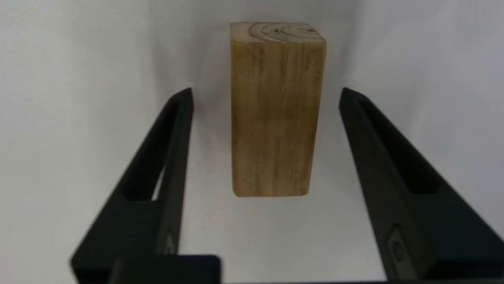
What's the span of the thick wooden block along its longest direction (m)? Number only. Answer: 0.065
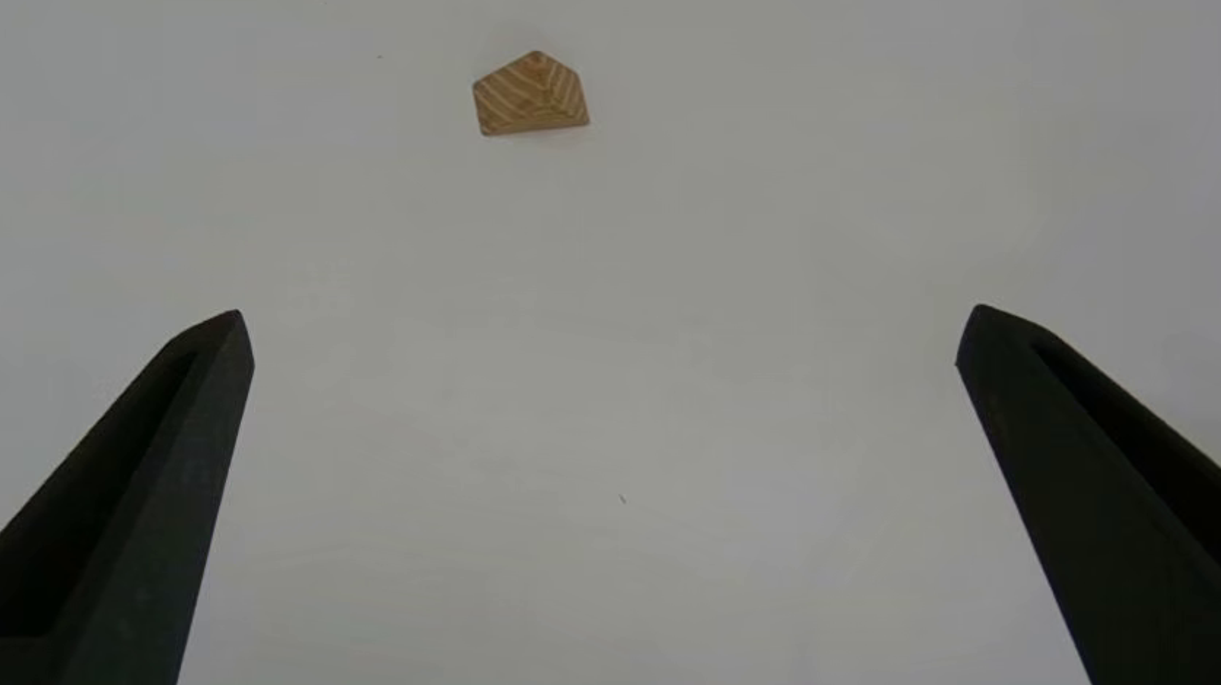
What's the span of the triangular block along its longest direction (m)? Number only. Answer: 0.047
